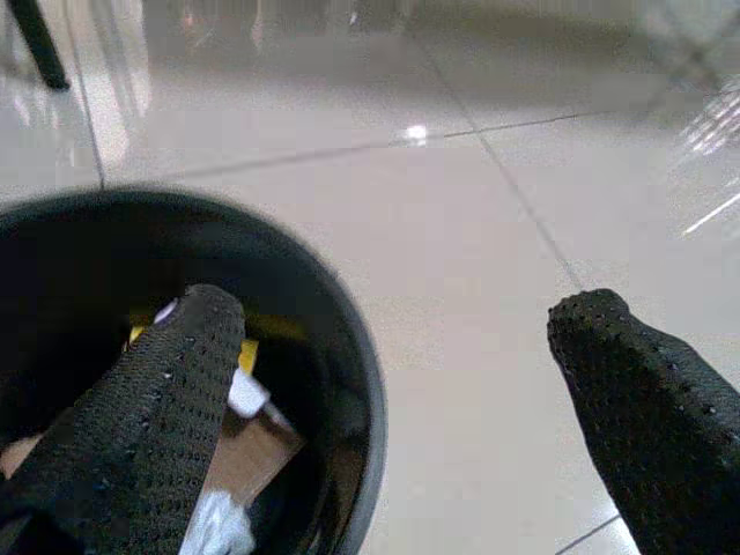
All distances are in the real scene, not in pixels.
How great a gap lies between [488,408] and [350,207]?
0.296 metres

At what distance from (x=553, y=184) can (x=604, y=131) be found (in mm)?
187

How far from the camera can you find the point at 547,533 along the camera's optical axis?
465 mm

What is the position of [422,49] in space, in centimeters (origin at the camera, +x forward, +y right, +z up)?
(79.4, 9.8, 38.9)

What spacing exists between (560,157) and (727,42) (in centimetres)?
66.7

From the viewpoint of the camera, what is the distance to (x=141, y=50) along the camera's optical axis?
65.3 cm

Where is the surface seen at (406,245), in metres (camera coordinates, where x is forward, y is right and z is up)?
(0.594, 0.052, 0.037)

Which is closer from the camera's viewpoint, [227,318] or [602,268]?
[227,318]

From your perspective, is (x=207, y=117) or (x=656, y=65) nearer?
(x=207, y=117)

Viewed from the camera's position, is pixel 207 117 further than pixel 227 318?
Yes

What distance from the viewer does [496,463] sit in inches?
19.21

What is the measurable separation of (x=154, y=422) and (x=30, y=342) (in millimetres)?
317

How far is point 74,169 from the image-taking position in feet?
1.781

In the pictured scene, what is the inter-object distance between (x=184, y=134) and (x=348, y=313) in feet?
1.513

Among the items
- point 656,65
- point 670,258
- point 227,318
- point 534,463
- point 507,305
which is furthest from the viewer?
point 656,65

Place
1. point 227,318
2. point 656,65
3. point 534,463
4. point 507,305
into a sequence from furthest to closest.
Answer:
point 656,65 > point 507,305 > point 534,463 > point 227,318

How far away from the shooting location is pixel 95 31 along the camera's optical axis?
65.0 centimetres

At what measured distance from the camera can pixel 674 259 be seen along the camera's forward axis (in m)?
0.680

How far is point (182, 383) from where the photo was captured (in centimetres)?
6.8

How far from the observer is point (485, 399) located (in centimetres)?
51.9

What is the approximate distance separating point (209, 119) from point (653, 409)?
649 mm

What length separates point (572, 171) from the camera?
0.731 m

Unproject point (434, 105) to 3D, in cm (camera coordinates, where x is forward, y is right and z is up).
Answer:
(73.3, 10.9, 26.8)
